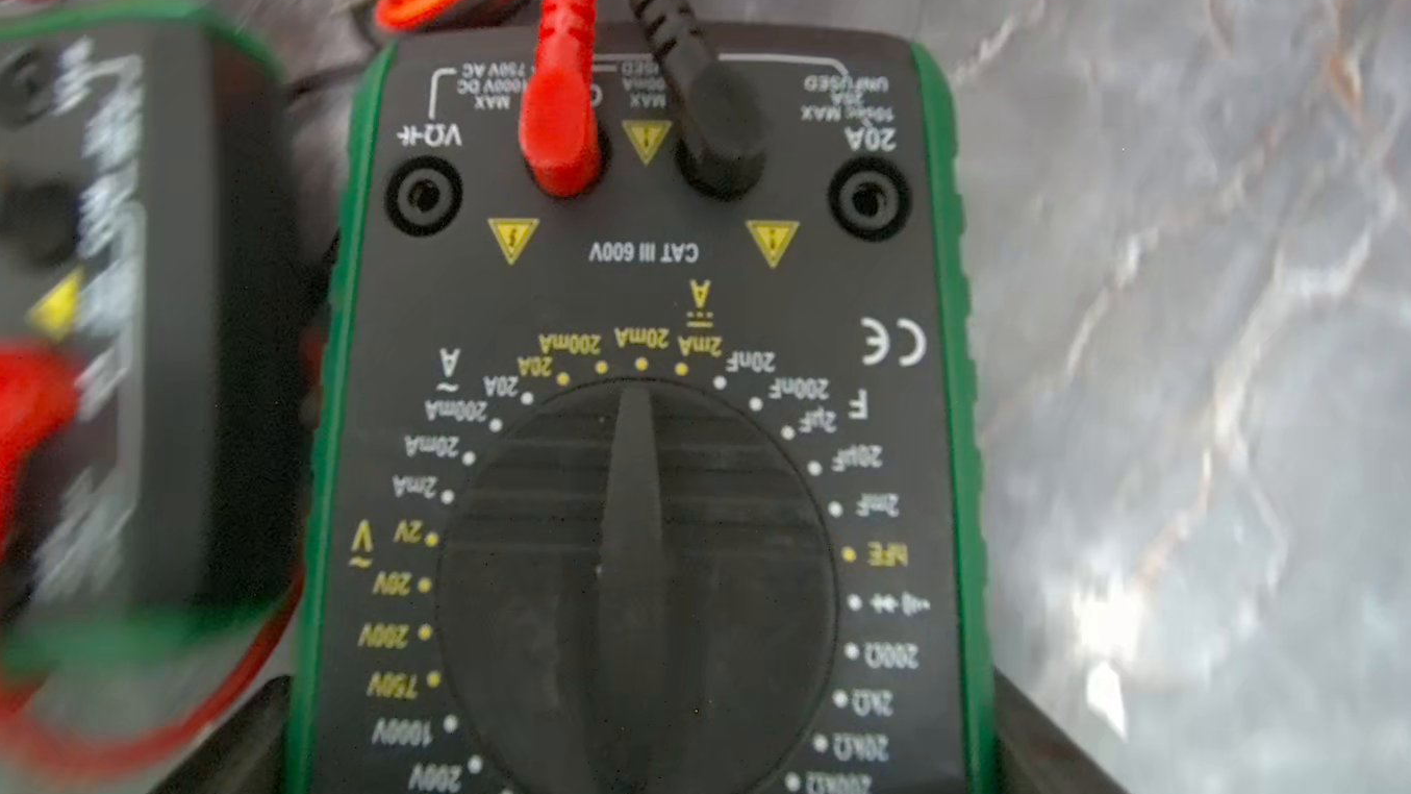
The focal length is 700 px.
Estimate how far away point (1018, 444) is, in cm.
10.1
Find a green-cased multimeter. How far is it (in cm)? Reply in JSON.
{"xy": [710, 787], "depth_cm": 7.9}
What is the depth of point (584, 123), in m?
0.086
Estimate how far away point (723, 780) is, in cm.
8.0
